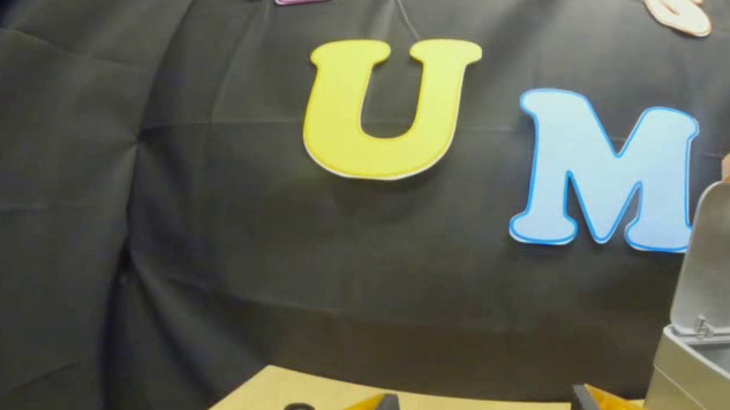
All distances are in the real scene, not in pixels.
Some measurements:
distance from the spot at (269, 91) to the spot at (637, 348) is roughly 1.030 metres
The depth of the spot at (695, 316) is 0.284 metres.
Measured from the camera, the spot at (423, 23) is 0.734 metres away.
